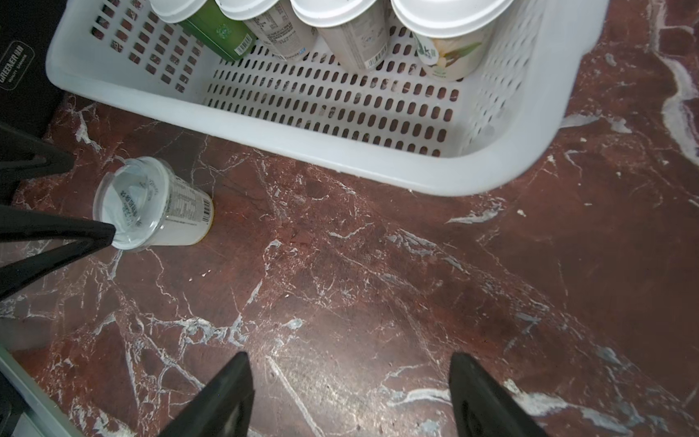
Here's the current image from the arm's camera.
Is pixel (x=89, y=422) less than 6 in out from the lens?

no

Looking at this photo, what's the depth of pixel (x=649, y=329) in inches? Number only.

6.2

Give the depth of pixel (x=266, y=96) relative to the camera. (Unit: inches) Number only.

10.7

In the actual world, pixel (x=283, y=190) is how far from pixel (x=266, y=96) in inches? Number only.

3.8

